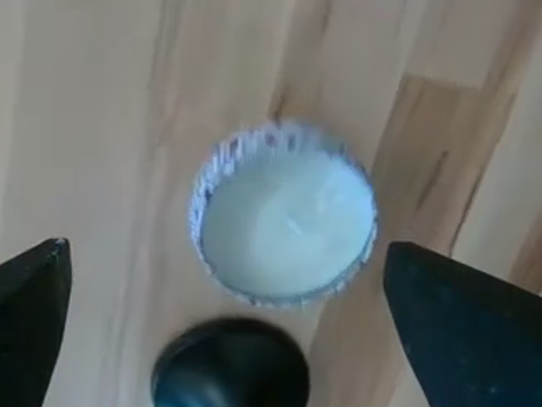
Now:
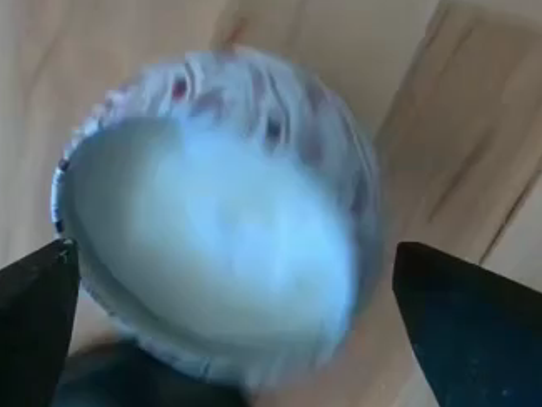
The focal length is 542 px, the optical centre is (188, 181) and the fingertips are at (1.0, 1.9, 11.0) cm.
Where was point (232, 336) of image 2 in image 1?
[305, 290]
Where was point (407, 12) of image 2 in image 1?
[383, 85]
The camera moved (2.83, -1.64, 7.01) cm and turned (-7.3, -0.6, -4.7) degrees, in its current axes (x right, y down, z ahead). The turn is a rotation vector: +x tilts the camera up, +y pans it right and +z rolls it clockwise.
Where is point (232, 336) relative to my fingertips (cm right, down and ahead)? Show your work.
Match in image 1: (305, 290)
Lens distortion: small
Without the rotation = (305, 290) rotated by (7.3, 0.6, 4.7) degrees = (302, 229)
Shift in y = 229 - 336 = -107 px
Pixels from centre = 229 - 181 = 48 px
Depth = (focal length * move down - pixels from centre * move ahead) / shift = (542 * (-1.64) - 48 * 7.01) / (-107) = (-888.88 - 336.48) / (-107) = -1225.36 / (-107) = 11.5 cm
Right of the camera = (x - centre x) * depth / focal length = (232 - 188) * 11.5 / 542 = 0.9 cm
Down from the camera = (y - centre y) * depth / focal length = (336 - 181) * 11.5 / 542 = 3.3 cm
Offset = (right, down, depth) - fingertips = (0.9, 3.3, 11.5) - (1.0, 1.9, 11.0) = (-0.1, 1.4, 0.5) cm
Between the fingers? maybe
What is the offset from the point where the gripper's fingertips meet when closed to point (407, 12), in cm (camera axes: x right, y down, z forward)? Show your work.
Match in image 1: (383, 85)
Lens distortion: small
Without the rotation = (383, 85) rotated by (7.3, 0.6, 4.7) degrees = (406, 29)
Shift in y = 29 - 12 = 17 px
Pixels from centre = 29 - 181 = -152 px
Depth = (focal length * move down - pixels from centre * move ahead) / shift = (542 * (-1.64) - (-152) * 7.01) / 17 = (-888.88 - (-1065.52)) / 17 = 176.64 / 17 = 10.4 cm
Right of the camera = (x - centre x) * depth / focal length = (407 - 188) * 10.4 / 542 = 4.2 cm
Down from the camera = (y - centre y) * depth / focal length = (12 - 181) * 10.4 / 542 = -3.2 cm
Offset = (right, down, depth) - fingertips = (4.2, -3.2, 10.4) - (1.0, 1.9, 11.0) = (3.2, -5.1, -0.6) cm
Between the fingers? no
